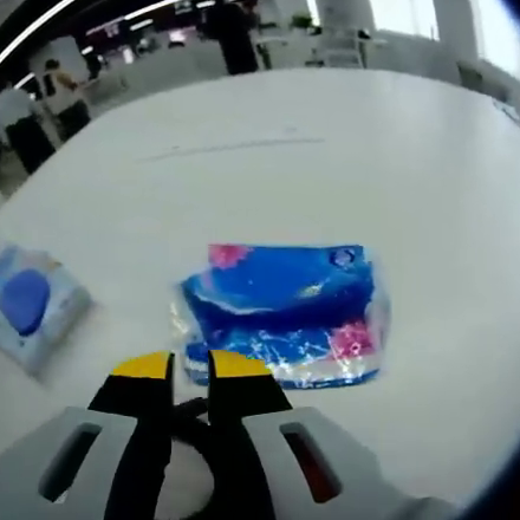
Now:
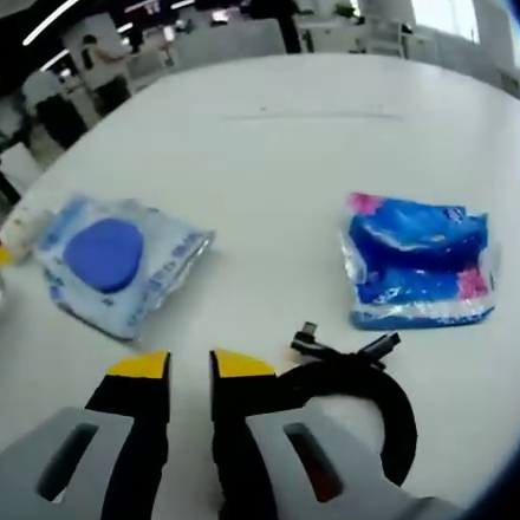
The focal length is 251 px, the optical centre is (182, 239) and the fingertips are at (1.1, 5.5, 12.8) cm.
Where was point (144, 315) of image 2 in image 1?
[39, 358]
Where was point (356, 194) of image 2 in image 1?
[218, 246]
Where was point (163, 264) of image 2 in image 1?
[53, 315]
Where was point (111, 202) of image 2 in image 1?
[33, 254]
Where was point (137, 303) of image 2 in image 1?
[37, 346]
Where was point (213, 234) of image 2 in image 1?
[86, 290]
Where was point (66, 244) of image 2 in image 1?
[1, 290]
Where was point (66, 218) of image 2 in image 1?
[2, 267]
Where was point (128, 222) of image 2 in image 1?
[41, 273]
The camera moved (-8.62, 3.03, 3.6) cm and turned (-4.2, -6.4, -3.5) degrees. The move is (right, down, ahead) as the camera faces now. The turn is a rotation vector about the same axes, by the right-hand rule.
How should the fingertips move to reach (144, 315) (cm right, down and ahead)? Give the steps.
Same point in image 1: (39, 358)
Lens distortion: too large to triangulate
Depth ≈ 15.9 cm
Right of the camera ≈ -2.5 cm
Down from the camera ≈ 5.1 cm
From the fingertips = (right, down, depth) − fingertips = (-2.5, 5.1, 15.9) − (1.1, 5.5, 12.8) = (-3.6, -0.4, 3.1) cm
Would the fingertips close on that exact spot? no
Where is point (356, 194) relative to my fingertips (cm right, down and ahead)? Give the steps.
Same point in image 1: (218, 246)
Lens distortion: too large to triangulate
Depth ≈ 16.7 cm
Right of the camera ≈ 14.2 cm
Down from the camera ≈ -3.7 cm
From the fingertips = (right, down, depth) − fingertips = (14.2, -3.7, 16.7) − (1.1, 5.5, 12.8) = (13.1, -9.2, 3.9) cm
Would the fingertips close on that exact spot? no
